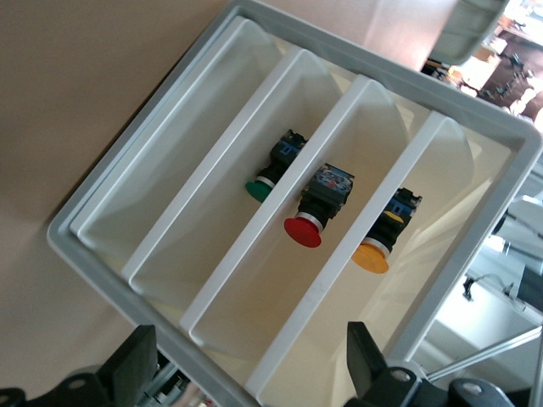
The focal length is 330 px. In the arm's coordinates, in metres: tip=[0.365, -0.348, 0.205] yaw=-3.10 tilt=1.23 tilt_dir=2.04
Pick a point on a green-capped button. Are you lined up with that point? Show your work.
Green-capped button: at (257, 189)
Where the gripper would land if it went straight down: (21, 124)
Error right in the picture ≈ 0.115 m
Error up in the picture ≈ -0.135 m
Picture right, in the arm's axes = (cos(yaw), sin(yaw)) = (cos(-3.10), sin(-3.10)) = (-0.999, -0.042)
Picture up, in the arm's axes = (-sin(yaw), cos(yaw)) = (0.042, -0.999)
Move = error right × picture right + error up × picture up = 0.115 × (-0.999, -0.042) + (-0.135) × (0.042, -0.999) = (-0.121, 0.130) m
Target = tip + move = (0.365, -0.348) + (-0.121, 0.130) = (0.244, -0.218) m
Length of the move = √((-0.121)² + 0.130²) = 0.178 m
Lined up (within 0.02 m)? 0.178 ≥ 0.02, so no
